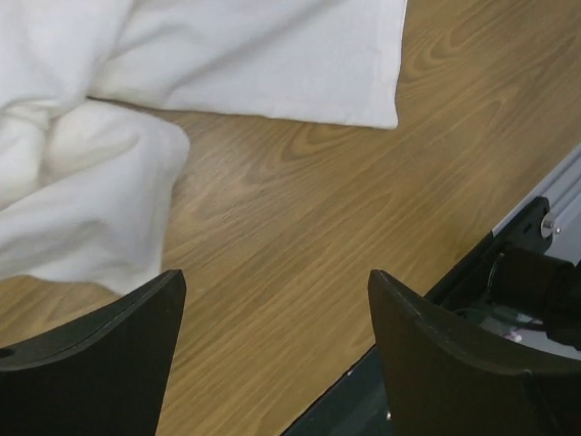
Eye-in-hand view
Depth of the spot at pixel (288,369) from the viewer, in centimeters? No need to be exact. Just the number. 30
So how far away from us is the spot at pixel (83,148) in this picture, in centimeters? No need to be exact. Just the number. 17
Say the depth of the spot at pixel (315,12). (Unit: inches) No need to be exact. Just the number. 10
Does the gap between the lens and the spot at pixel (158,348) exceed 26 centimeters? Nope.
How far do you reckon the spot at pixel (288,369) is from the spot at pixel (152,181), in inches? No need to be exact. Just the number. 7
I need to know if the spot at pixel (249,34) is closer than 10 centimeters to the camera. Nope.
